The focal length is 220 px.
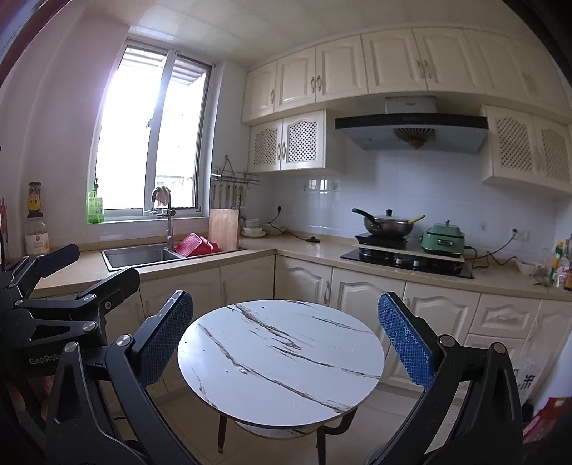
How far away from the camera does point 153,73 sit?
113.5cm

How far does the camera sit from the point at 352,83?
43.91 inches

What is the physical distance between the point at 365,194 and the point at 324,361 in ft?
4.429

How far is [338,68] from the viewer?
114.5cm

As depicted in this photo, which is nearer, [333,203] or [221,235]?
[221,235]

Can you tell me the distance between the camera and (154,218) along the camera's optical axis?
4.235 feet

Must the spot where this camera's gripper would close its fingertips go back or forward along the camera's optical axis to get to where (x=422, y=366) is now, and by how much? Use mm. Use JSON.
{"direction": "back", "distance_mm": 65}

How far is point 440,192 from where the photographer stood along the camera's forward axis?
1.230 meters

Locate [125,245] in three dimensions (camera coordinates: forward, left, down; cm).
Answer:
(109.7, 96.7, 8.1)

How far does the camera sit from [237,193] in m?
1.797

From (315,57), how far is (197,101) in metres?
0.995

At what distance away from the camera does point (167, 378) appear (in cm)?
82.7

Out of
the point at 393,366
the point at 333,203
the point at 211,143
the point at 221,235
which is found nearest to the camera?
the point at 393,366

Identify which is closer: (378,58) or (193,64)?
(378,58)

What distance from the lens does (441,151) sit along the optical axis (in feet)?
3.905

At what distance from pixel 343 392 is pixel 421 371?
41.0cm

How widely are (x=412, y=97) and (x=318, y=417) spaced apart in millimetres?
1458

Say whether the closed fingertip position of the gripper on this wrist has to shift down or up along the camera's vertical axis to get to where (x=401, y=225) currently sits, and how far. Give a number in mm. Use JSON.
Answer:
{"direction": "up", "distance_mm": 71}

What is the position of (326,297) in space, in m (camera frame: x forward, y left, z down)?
(1.188, -0.235, 0.361)

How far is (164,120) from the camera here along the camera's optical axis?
133.1cm

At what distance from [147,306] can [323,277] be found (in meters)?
0.900

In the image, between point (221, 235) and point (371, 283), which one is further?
point (221, 235)

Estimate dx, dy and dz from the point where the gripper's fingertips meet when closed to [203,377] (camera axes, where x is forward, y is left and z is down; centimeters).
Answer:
(25.8, 17.8, 28.2)

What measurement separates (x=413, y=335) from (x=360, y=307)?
1107mm

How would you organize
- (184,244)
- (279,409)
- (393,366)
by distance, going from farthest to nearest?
(184,244) > (393,366) > (279,409)

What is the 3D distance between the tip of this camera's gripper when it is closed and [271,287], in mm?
1313

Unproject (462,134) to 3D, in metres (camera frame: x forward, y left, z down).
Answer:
(0.843, -0.979, -0.541)
